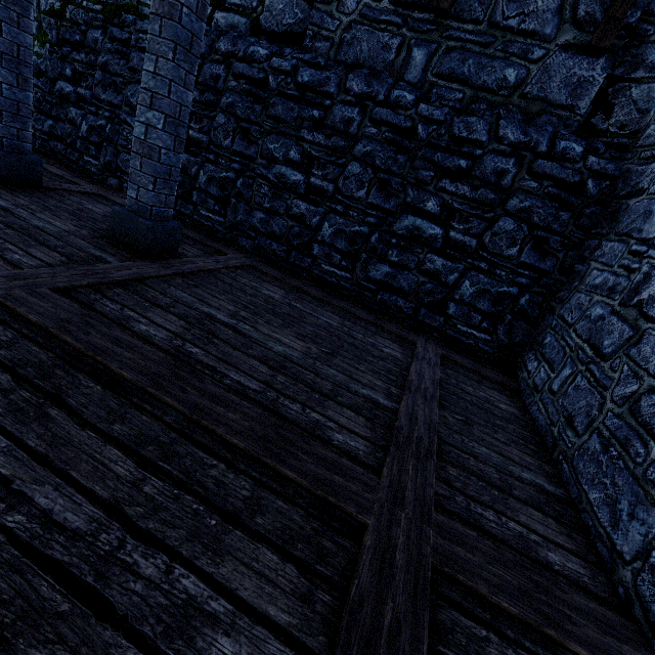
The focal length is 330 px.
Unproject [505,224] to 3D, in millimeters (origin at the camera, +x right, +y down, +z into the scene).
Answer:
(2311, -1338, 4262)

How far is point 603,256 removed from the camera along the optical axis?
367 centimetres

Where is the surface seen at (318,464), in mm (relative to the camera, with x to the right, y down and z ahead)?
(-47, 742, 1779)

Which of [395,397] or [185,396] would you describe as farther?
[395,397]

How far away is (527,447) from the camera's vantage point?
285 cm

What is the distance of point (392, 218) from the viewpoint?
4750mm

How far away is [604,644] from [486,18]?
19.8ft

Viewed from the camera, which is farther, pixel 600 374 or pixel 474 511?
pixel 600 374

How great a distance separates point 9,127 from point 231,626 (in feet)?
19.5

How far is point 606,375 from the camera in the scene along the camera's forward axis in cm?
269

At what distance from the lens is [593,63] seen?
3.95 meters

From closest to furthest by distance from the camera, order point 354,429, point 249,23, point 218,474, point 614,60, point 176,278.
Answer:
point 218,474 → point 354,429 → point 176,278 → point 614,60 → point 249,23

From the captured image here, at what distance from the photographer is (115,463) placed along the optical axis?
55.7 inches

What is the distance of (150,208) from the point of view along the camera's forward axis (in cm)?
363

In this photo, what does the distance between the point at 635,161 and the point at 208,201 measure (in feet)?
19.2

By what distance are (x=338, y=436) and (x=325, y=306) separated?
2.51 meters

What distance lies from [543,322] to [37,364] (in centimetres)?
517

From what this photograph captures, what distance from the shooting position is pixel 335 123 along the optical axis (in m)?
4.73

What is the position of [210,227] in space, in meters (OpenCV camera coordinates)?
(-2.01, -1.71, 5.62)

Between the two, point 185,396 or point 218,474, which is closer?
point 218,474

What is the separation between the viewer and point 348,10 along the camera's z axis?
465cm

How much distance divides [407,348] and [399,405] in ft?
4.81

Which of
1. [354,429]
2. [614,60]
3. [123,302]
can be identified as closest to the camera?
[354,429]
